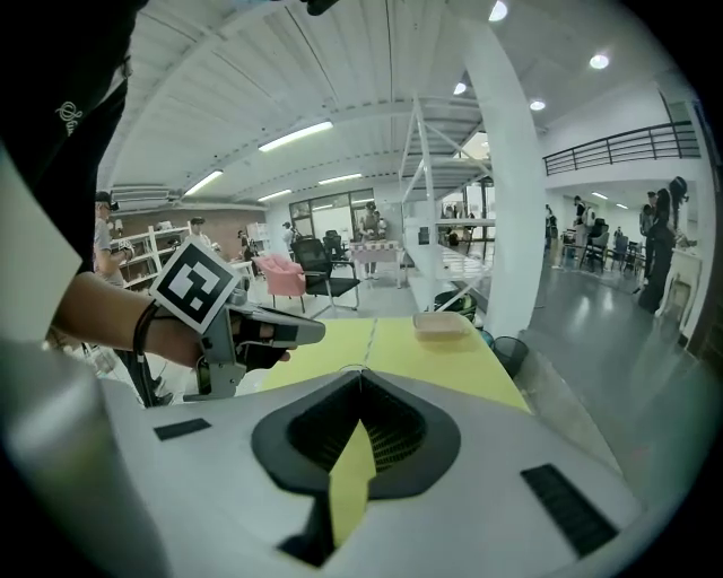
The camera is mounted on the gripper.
Guess how far the spot at pixel (493, 315) is from the lens. Answer: I'd estimate 1.03m.
Guess how far the spot at pixel (284, 149) is from the lens. Answer: I'd estimate 2.72m.
Guess how far the spot at pixel (271, 314) is from the lens. Answer: I'd estimate 0.18m.
Guess how far the spot at pixel (349, 316) is from the lens. Answer: I'd estimate 2.10m.
Guess how far the spot at pixel (220, 294) is from the lens. Answer: I'd estimate 0.12m.
Guess how far the spot at pixel (414, 269) is from the lens. Answer: I'd estimate 3.38m.
The spot at pixel (330, 137) from the spot at pixel (493, 315), distance? Answer: Approximately 3.79m.
